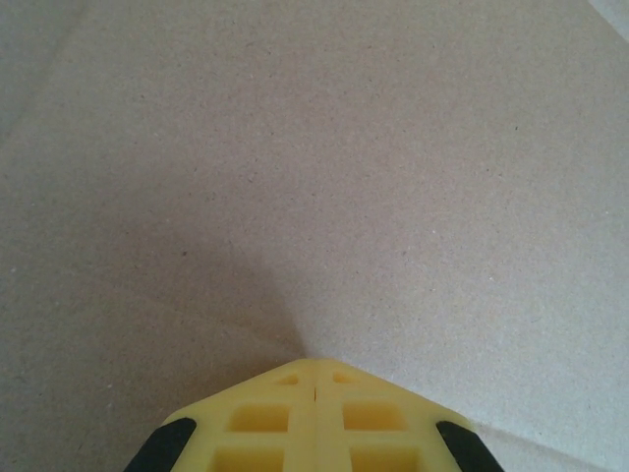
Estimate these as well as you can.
depth of pixel <582, 255>
A rough figure will do. Write numbers in words. Answer: one hundred forty-three millimetres
From the camera, how far is pixel <574, 58>? A rough figure will do. Write numbers in words. Answer: one hundred forty-seven millimetres
Let me know the depth of pixel <471, 220>. A rough figure will do. Write numbers in words. Answer: one hundred twenty-two millimetres
Depth comparison between pixel <26, 377> and pixel <343, 158>: which is farther? Answer: pixel <343, 158>
depth from camera for pixel <443, 190>
A rough figure will do. Write numbers in words. Answer: one hundred nineteen millimetres
